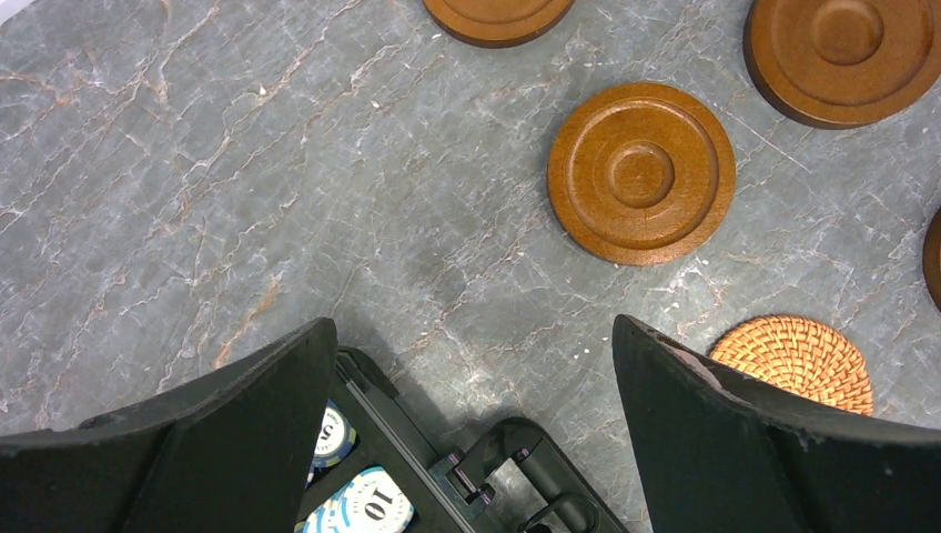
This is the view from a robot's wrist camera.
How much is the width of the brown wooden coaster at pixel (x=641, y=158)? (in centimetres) 10.9
